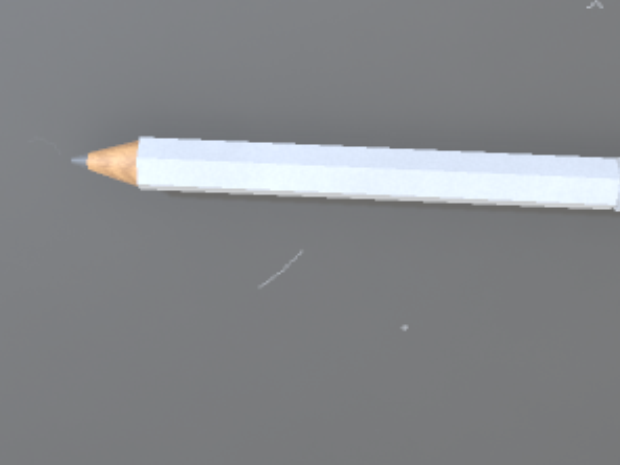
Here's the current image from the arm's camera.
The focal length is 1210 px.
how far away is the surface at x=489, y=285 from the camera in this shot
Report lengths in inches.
roughly 9.8 in
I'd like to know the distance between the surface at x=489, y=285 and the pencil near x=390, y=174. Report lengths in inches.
roughly 1.4 in
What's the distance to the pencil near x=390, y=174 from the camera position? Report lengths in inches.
roughly 9.1 in
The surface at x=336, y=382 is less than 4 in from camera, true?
no
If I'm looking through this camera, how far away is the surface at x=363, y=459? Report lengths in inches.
roughly 10.5 in
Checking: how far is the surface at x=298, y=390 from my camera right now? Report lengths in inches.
roughly 10.2 in
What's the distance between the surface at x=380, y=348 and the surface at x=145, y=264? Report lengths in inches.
roughly 2.1 in
